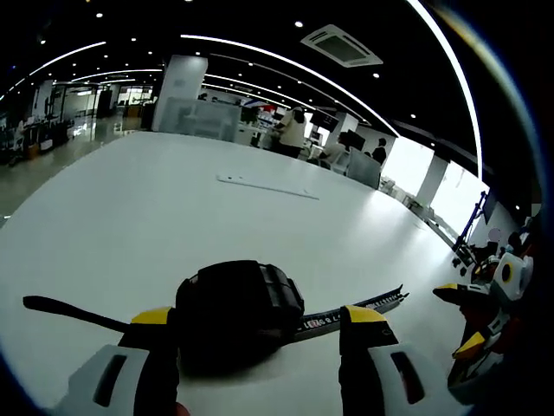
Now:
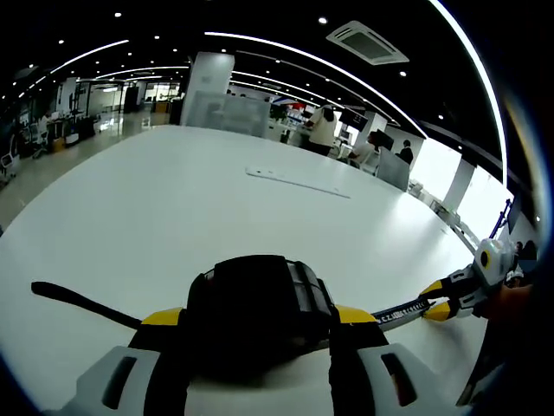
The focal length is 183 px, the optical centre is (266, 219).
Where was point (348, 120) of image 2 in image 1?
[319, 122]
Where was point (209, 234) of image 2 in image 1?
[186, 242]
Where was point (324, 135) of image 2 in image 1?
[294, 137]
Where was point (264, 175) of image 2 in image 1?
[235, 181]
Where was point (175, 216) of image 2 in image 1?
[152, 225]
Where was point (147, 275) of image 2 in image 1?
[131, 285]
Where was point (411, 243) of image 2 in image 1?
[383, 239]
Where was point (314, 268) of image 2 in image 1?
[287, 269]
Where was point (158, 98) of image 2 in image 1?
[131, 102]
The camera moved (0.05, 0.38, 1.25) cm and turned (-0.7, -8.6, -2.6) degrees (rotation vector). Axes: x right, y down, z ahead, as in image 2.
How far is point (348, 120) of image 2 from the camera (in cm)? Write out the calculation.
Match in image 1: (319, 122)
Lens distortion: too large to triangulate
Estimated depth: about 377.9 cm
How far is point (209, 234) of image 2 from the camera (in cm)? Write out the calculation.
Match in image 1: (186, 242)
Lens distortion: too large to triangulate
Estimated depth: about 21.4 cm
